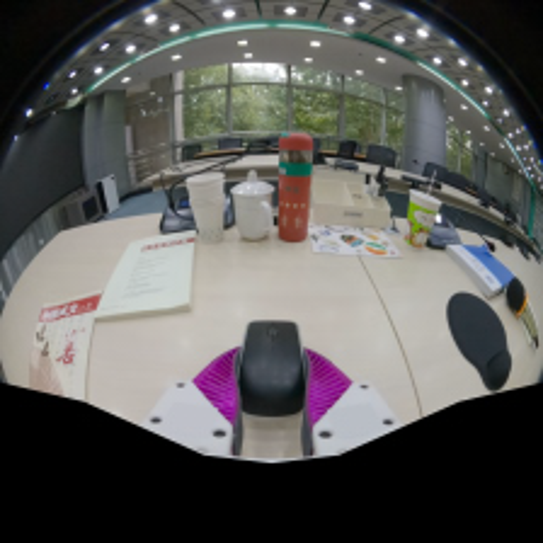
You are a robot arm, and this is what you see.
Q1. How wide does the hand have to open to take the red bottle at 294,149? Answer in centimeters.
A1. 5.6 centimeters

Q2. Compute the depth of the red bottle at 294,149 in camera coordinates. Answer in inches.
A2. I'd estimate 13.5 inches.

